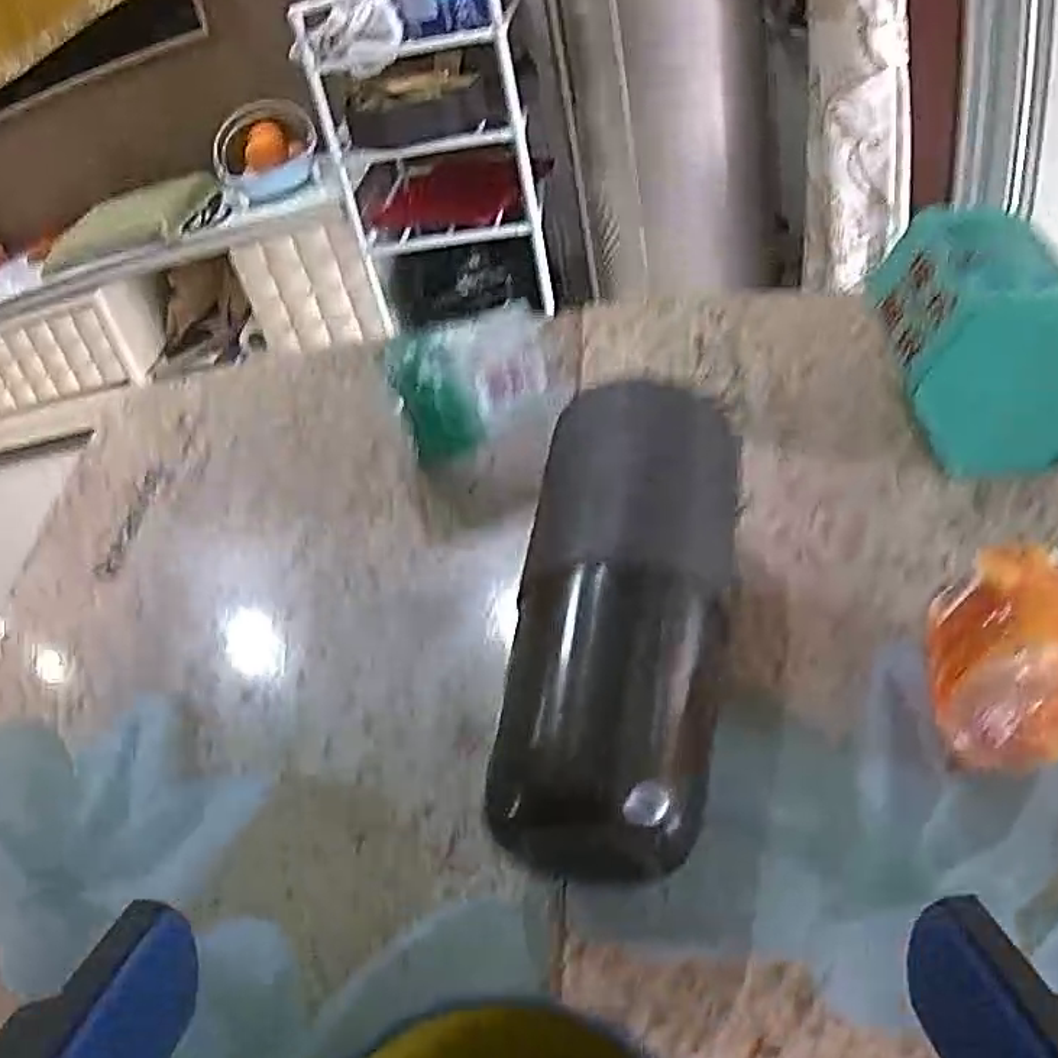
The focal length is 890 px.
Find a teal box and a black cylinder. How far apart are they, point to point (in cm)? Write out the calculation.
Teal box: at (992, 350), depth ≈ 32.3 cm
Black cylinder: at (617, 641), depth ≈ 26.8 cm
Difference in the image plane ≈ 20.3 cm
Depth difference = 32.3 − 26.8 = 5.5 cm
Total distance = √(difference in the image plane² + depth difference²) = √(20.3² + 5.5²) = 21.0 cm
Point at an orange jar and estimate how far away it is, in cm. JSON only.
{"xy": [1019, 657], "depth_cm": 25.0}
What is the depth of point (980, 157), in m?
1.147
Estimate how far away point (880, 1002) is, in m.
0.253
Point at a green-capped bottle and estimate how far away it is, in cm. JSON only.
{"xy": [471, 387], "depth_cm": 39.2}
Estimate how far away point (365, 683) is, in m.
0.359
